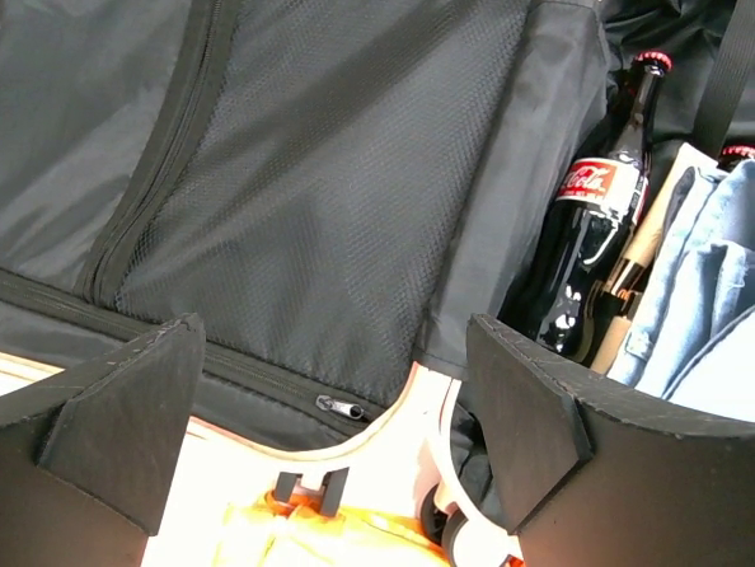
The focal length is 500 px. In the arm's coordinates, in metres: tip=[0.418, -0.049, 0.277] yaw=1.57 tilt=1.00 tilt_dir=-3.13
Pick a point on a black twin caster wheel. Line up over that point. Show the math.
Black twin caster wheel: at (442, 529)
Where the gripper would land: (349, 324)
Offset right in the picture: about 0.065 m
Offset up in the picture: about -0.151 m
Picture right, in the arm's axes = (cos(yaw), sin(yaw)) = (cos(1.57), sin(1.57)) = (0.001, 1.000)
Picture up, in the arm's axes = (-sin(yaw), cos(yaw)) = (-1.000, 0.001)
Move = offset right * picture right + offset up * picture up = 0.065 * (0.001, 1.000) + (-0.151) * (-1.000, 0.001) = (0.151, 0.065) m
Target = tip + move = (0.418, -0.049) + (0.151, 0.065) = (0.569, 0.016) m
Length of the move = sqrt(0.151^2 + 0.065^2) = 0.164 m
Lined up already (within 0.02 m)? 0.164 >= 0.02, so no
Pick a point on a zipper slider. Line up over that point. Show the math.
Zipper slider: at (352, 411)
Where the gripper would land: (349, 324)
Offset right in the picture: about 0.001 m
Offset up in the picture: about -0.053 m
Picture right, in the arm's axes = (cos(yaw), sin(yaw)) = (cos(1.57), sin(1.57)) = (0.001, 1.000)
Picture up, in the arm's axes = (-sin(yaw), cos(yaw)) = (-1.000, 0.001)
Move = offset right * picture right + offset up * picture up = 0.001 * (0.001, 1.000) + (-0.053) * (-1.000, 0.001) = (0.053, 0.001) m
Target = tip + move = (0.418, -0.049) + (0.053, 0.001) = (0.471, -0.048) m
Length of the move = sqrt(0.053^2 + 0.001^2) = 0.053 m
Lined up already (within 0.02 m)? 0.053 >= 0.02, so no
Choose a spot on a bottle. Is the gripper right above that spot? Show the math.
Bottle: at (592, 218)
Where the gripper would land: (349, 324)
Offset right in the picture: about 0.172 m
Offset up in the picture: about 0.073 m
Picture right, in the arm's axes = (cos(yaw), sin(yaw)) = (cos(1.57), sin(1.57)) = (0.001, 1.000)
Picture up, in the arm's axes = (-sin(yaw), cos(yaw)) = (-1.000, 0.001)
Move = offset right * picture right + offset up * picture up = 0.172 * (0.001, 1.000) + 0.073 * (-1.000, 0.001) = (-0.073, 0.172) m
Target = tip + move = (0.418, -0.049) + (-0.073, 0.172) = (0.345, 0.123) m
Length of the move = sqrt((-0.073)^2 + 0.172^2) = 0.187 m
Lined up (within 0.02 m)? 0.187 >= 0.02, so no
